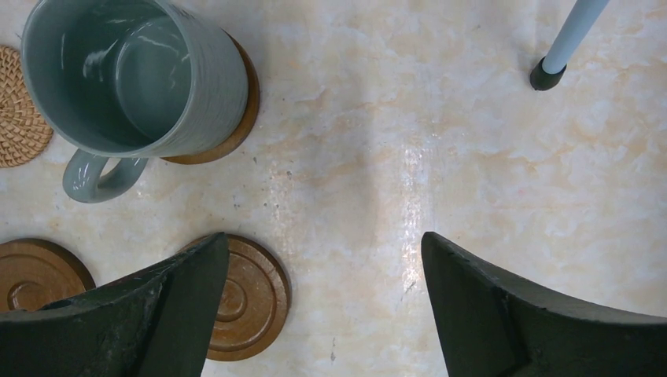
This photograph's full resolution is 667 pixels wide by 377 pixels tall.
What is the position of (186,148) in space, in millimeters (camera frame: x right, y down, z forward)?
(-92, -27, 211)

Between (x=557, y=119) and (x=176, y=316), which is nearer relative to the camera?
(x=176, y=316)

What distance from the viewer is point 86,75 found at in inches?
8.29

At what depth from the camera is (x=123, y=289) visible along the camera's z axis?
83 millimetres

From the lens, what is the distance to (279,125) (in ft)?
0.88

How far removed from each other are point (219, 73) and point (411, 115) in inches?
5.67

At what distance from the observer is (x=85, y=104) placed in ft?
0.68

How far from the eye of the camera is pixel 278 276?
275 mm

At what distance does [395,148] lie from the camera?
0.27 meters

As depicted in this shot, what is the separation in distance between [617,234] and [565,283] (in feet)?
0.19

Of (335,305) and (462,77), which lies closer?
(462,77)

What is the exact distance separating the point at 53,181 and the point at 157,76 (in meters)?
0.13

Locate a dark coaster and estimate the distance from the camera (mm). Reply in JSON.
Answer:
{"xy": [252, 104], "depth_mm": 258}

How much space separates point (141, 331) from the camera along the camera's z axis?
0.08 meters

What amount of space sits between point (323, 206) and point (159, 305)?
19.5cm

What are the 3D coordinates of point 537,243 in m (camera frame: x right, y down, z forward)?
(0.167, 0.043, 0.276)

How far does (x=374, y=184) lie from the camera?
27.3 cm

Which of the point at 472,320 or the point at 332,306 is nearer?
the point at 472,320
